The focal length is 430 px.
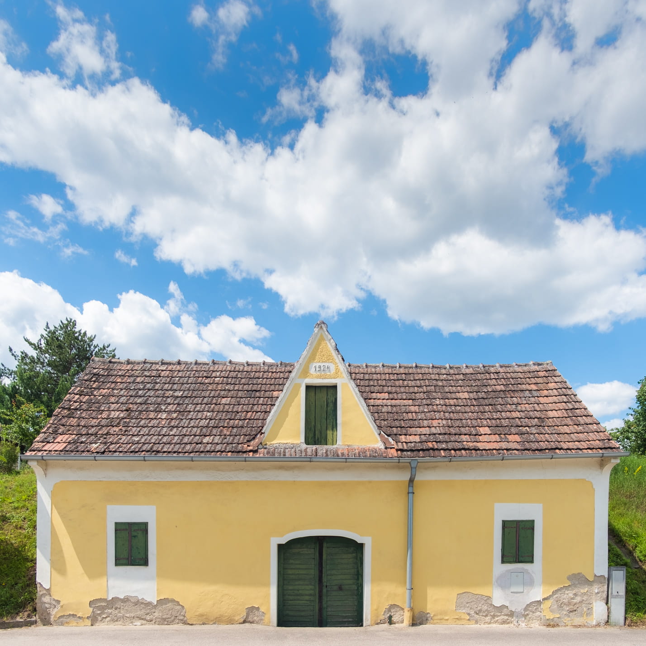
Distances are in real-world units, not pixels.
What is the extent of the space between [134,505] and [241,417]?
290 cm

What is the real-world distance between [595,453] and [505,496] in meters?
2.11

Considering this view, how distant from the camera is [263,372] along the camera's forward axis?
11578 mm

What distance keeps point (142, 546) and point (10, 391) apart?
26.9m

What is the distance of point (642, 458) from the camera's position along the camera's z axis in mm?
19422

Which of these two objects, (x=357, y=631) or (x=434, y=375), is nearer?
(x=357, y=631)

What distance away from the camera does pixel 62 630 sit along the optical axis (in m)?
8.84

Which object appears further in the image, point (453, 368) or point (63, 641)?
point (453, 368)

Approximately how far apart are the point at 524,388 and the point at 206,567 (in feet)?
28.9

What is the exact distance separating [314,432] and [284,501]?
5.24ft

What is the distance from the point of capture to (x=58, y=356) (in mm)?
31156

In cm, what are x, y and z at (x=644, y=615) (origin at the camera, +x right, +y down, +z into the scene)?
(722, 658, 957)

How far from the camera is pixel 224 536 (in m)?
9.20

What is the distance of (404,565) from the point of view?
30.3 ft

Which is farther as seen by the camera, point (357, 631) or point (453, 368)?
point (453, 368)

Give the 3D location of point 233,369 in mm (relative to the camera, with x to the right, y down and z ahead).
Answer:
(-2460, 1270, 11672)

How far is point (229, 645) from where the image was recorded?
26.6ft

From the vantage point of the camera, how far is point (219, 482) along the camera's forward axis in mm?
9305

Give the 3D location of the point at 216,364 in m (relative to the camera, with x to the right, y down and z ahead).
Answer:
(-2.96, 1.15, 11.88)

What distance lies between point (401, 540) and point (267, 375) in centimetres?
509

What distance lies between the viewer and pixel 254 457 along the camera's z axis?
352 inches
